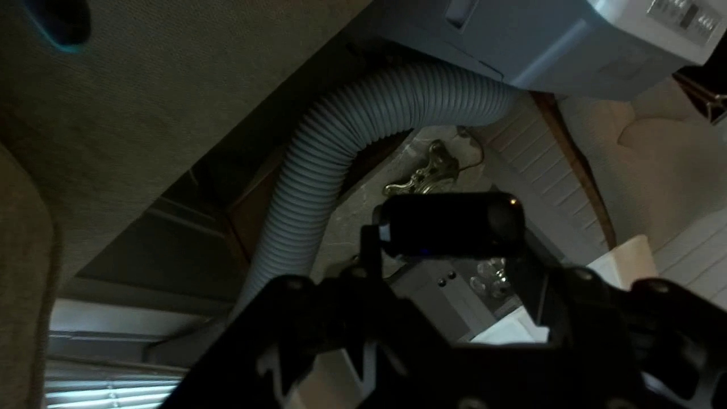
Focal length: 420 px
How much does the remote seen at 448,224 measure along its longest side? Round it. 5 cm.
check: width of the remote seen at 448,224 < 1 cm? No.
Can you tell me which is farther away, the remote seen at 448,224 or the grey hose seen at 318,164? The grey hose.
